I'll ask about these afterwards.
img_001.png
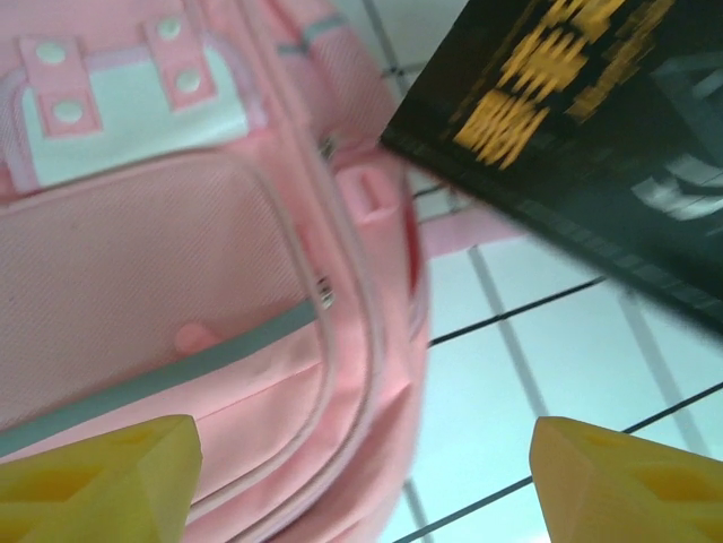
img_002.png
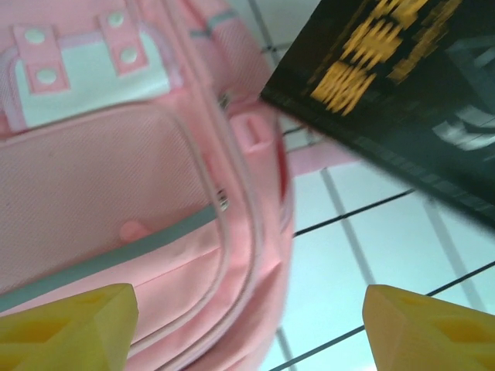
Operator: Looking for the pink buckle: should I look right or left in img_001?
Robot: left
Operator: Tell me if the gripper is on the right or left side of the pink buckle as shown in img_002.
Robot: right
